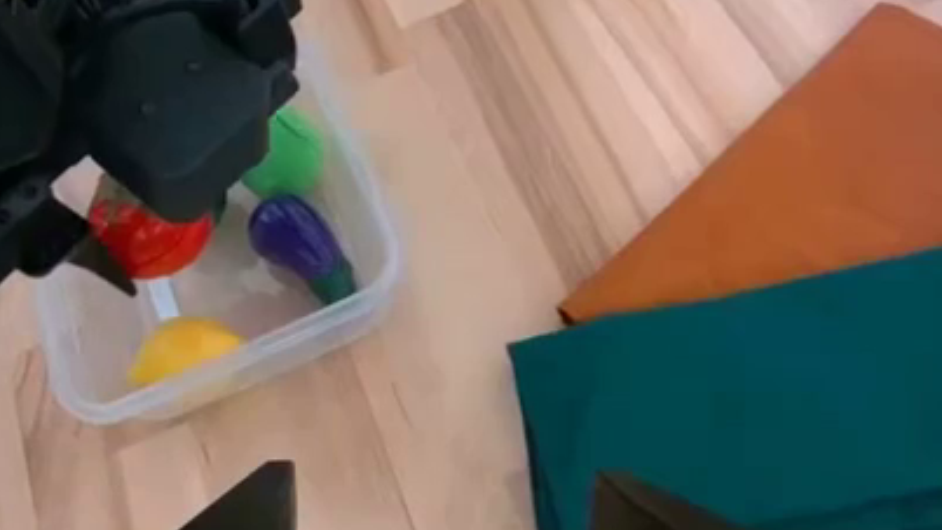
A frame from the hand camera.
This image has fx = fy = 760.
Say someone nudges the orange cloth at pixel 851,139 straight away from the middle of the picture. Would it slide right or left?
Right
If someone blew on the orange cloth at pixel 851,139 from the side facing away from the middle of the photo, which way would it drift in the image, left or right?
Left
